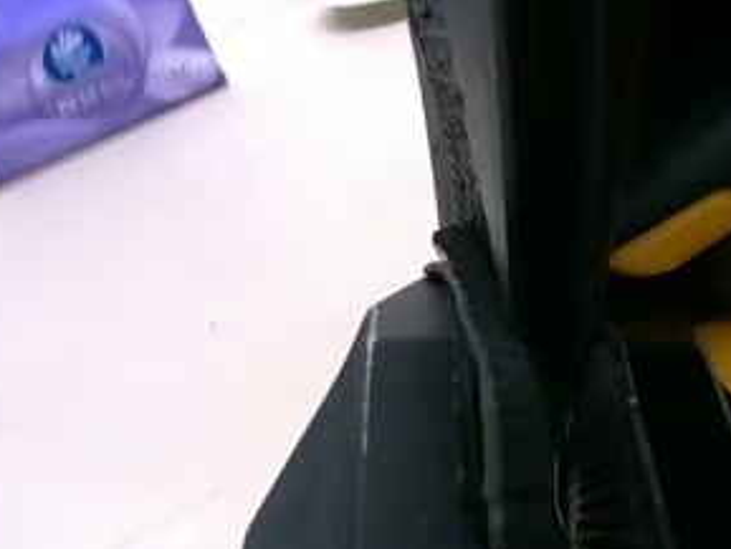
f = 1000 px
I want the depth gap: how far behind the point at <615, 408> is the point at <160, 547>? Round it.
5 in more distance.
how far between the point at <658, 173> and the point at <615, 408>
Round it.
I get 1 in.
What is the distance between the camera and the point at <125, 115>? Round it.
20 in.
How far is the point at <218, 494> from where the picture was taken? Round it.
8 in, roughly.
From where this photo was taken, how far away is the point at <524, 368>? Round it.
I'd estimate 3 in.
